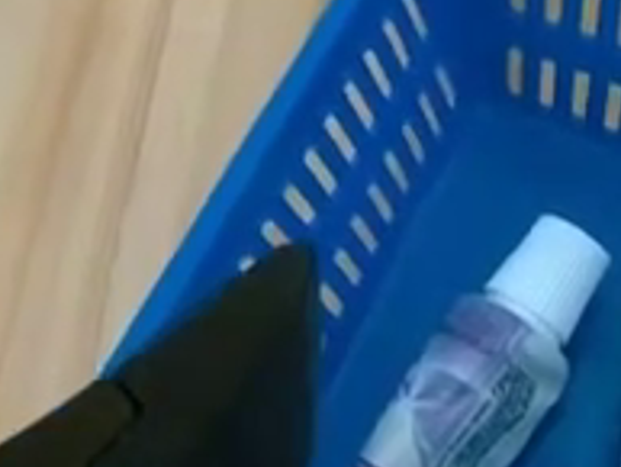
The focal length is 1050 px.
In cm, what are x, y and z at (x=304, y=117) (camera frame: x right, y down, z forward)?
(-0.1, -1.9, 16.8)

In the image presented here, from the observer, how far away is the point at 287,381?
0.091 metres

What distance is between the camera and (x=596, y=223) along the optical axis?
0.667 ft

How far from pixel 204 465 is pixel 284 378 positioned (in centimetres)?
2.2

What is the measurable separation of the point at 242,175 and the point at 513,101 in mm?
76

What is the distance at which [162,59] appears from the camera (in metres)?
0.245

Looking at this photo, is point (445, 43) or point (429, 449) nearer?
point (429, 449)

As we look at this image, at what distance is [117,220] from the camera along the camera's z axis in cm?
23.1

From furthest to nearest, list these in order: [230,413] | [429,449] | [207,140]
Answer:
[207,140] → [429,449] → [230,413]

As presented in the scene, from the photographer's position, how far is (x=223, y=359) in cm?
8.1

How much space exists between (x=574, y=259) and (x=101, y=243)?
10.3 cm

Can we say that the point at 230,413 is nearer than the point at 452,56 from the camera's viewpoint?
Yes

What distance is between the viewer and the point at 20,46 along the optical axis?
0.255 metres

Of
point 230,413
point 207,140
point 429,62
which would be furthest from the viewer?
point 207,140

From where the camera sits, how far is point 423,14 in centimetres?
18.9

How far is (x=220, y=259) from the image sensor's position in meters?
0.163

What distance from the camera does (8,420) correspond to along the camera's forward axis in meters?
0.219

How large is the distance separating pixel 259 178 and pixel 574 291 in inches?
2.36

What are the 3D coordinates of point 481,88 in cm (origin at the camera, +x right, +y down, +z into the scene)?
(3.6, -3.0, 21.3)

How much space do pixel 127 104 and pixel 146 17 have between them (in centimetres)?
2.4

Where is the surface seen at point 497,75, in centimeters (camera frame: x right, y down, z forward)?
(3.8, -3.2, 20.9)

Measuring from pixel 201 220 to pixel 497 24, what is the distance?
0.074 m

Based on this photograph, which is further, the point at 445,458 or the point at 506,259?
the point at 506,259
